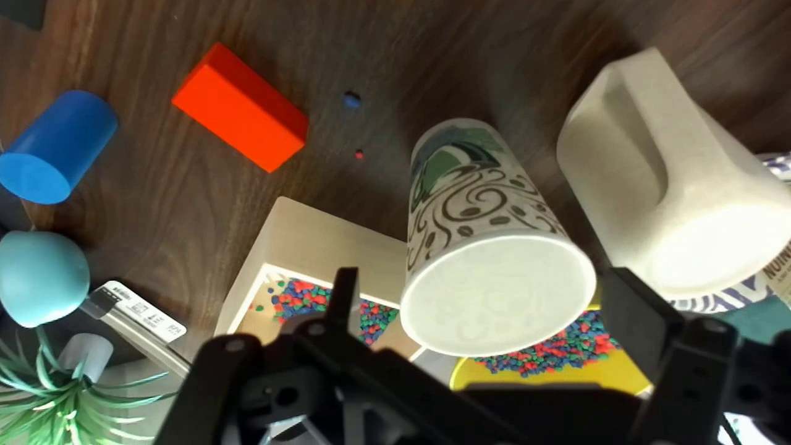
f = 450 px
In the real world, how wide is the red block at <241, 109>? about 1.5 inches
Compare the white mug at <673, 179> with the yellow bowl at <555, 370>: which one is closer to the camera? the white mug
